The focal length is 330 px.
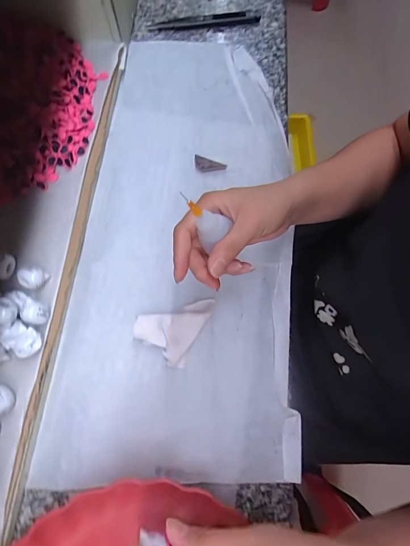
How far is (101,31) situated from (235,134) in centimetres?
23.0

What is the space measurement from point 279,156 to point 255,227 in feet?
0.59

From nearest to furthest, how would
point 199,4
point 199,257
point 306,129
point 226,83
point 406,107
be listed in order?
point 199,257 < point 226,83 < point 199,4 < point 306,129 < point 406,107

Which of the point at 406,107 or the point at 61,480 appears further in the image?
the point at 406,107

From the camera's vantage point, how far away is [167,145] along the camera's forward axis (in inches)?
15.31

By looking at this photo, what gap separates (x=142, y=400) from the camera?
0.31m

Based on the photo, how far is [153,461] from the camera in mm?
299

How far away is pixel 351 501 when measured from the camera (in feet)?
2.49

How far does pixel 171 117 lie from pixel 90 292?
236mm

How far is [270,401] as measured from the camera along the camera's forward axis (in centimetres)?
32.0

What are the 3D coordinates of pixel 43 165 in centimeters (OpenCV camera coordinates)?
(-17.7, -11.8, 35.8)

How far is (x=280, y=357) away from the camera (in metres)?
0.33

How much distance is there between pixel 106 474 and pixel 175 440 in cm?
6.6

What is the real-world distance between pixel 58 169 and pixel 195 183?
0.501ft

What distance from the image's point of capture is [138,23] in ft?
1.50

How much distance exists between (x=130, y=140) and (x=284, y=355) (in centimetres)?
30.2

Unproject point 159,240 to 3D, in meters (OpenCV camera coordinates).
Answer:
(-0.050, -0.036, 0.362)

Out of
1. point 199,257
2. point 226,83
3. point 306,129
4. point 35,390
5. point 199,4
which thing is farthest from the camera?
point 306,129

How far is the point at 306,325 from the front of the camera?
386mm

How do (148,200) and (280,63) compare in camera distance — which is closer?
(148,200)

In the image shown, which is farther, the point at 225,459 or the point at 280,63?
the point at 280,63

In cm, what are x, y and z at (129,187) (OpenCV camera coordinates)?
(-8.7, -9.8, 37.5)

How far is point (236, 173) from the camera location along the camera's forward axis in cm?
38.8
